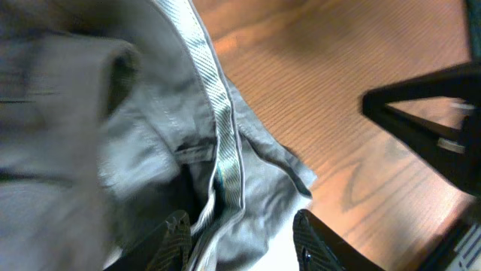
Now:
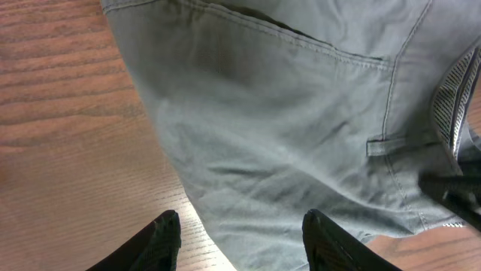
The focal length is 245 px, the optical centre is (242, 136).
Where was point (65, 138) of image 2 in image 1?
out of view
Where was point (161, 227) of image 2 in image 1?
on the gripper
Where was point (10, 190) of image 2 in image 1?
out of view
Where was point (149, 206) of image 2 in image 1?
out of view
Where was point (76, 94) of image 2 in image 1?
out of view
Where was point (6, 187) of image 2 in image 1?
out of view
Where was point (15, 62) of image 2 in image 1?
out of view
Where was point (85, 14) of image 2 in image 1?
out of view
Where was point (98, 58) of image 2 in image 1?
out of view
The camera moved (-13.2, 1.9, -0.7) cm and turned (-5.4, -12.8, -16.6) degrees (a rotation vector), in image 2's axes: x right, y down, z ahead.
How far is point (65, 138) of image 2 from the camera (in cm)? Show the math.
Match in image 1: out of view, so can't triangulate
Depth by eye ≈ 20.4 cm
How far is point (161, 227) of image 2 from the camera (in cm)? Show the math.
Match in image 1: it moves with the camera, so can't triangulate
Depth by eye ≈ 7.6 cm
